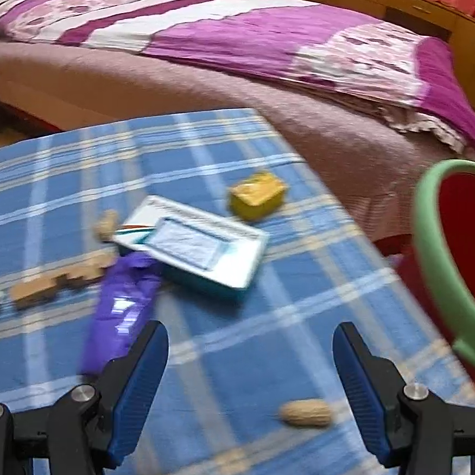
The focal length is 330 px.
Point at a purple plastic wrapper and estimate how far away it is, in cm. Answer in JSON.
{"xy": [130, 285], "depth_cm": 17.3}
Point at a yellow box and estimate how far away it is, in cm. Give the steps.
Location: (259, 194)
Opposite edges: (232, 211), (282, 181)
Size in the image = √((282 - 232)² + (211 - 181)²) = 58 px
Physical size ≈ 4.7 cm
Depth = focal length · physical size / size in the image = 330 · 4.7 / 58 = 26.7 cm
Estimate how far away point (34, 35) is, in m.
0.94
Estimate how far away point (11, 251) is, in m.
0.20
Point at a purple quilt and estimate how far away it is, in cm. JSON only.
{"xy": [335, 52], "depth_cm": 69.2}
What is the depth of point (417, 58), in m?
0.92
